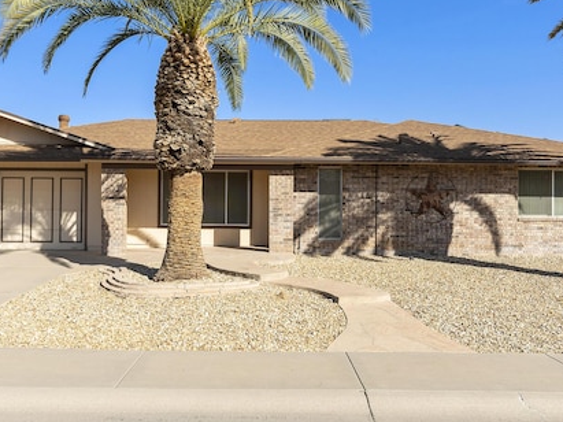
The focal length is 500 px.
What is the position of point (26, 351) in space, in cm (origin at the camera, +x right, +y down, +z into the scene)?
(-303, 167, 578)

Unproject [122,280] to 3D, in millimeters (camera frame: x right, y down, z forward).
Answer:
(-3120, 1355, 9636)

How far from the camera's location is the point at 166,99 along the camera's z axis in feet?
31.0

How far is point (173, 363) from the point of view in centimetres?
545

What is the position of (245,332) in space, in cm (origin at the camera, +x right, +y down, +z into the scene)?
(-49, 165, 678)

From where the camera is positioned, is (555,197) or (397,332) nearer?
(397,332)

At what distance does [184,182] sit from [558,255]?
12.0 m

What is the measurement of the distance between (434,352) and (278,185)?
944cm

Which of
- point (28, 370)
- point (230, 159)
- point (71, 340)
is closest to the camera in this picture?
point (28, 370)

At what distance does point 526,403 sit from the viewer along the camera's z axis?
15.3ft

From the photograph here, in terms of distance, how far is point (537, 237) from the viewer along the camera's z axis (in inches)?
619

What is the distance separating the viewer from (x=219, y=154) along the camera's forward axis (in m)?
14.7

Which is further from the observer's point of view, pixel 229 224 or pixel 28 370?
pixel 229 224

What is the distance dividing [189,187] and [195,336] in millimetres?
3820

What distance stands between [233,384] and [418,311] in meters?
4.25

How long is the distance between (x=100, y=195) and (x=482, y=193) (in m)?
11.8

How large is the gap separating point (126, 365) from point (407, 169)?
11945 mm

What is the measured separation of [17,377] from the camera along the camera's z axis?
16.2 feet

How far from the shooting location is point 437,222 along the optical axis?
51.2ft

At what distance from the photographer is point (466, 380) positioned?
5.13 m

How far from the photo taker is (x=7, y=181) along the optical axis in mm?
15605

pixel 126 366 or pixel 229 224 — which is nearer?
pixel 126 366

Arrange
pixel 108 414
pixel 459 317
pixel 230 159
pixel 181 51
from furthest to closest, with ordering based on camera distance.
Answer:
pixel 230 159 → pixel 181 51 → pixel 459 317 → pixel 108 414
